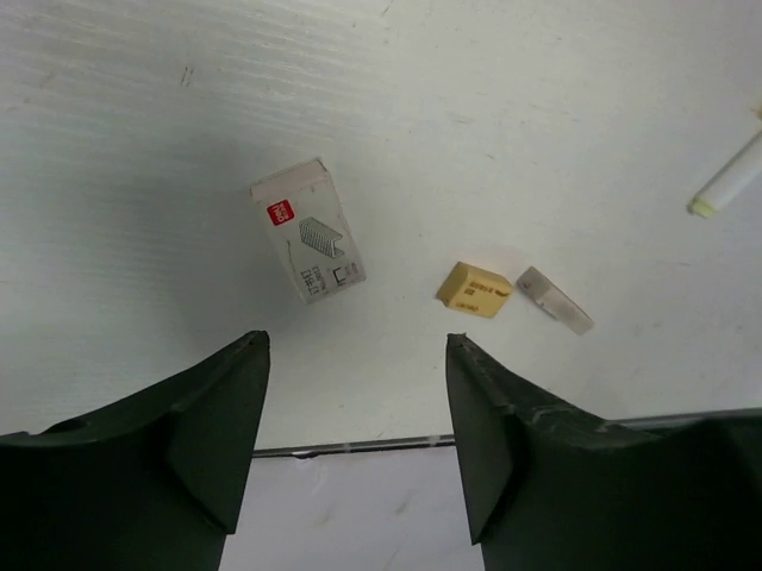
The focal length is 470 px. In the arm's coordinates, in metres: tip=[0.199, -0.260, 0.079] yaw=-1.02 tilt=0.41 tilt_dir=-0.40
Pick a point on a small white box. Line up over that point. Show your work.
Small white box: pixel (298, 199)
Where the gripper would land: (315, 256)
Gap right in the image ≈ -0.005 m
Gap up in the image ≈ 0.026 m
Image right, in the arm's axes = (cos(yaw), sin(yaw)) = (cos(-1.02), sin(-1.02)) = (0.523, -0.852)
Image up, in the arm's axes = (-sin(yaw), cos(yaw)) = (0.852, 0.523)
Move = gap right · image right + gap up · image up = -0.005 · (0.523, -0.852) + 0.026 · (0.852, 0.523) = (0.020, 0.018) m
New position = tip + move = (0.199, -0.260) + (0.020, 0.018) = (0.219, -0.242) m
Length of the move = √(0.020² + 0.018²) = 0.027 m
Already lined up (within 0.02 m)? 0.027 ≥ 0.02, so no
